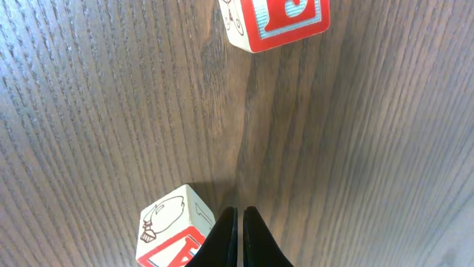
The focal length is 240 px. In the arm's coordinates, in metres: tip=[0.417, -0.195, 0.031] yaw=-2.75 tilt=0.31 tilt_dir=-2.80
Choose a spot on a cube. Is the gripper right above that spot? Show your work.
Cube: pixel (176, 219)
Spot straight below the gripper: (215, 164)
Offset right in the image: about -0.023 m
Offset up in the image: about -0.012 m
Image right, in the arm's axes = (cos(yaw), sin(yaw)) = (cos(-2.75), sin(-2.75)) = (-0.924, -0.382)
Image up, in the arm's axes = (-sin(yaw), cos(yaw)) = (0.382, -0.924)
Move = offset right * image right + offset up * image up = -0.023 * (-0.924, -0.382) + (-0.012) * (0.382, -0.924) = (0.017, 0.020) m
New position = tip + move = (0.417, -0.195) + (0.017, 0.020) = (0.434, -0.175) m
Distance to move = sqrt(0.017^2 + 0.020^2) = 0.026 m
Lined up (within 0.02 m)? 0.026 >= 0.02, so no
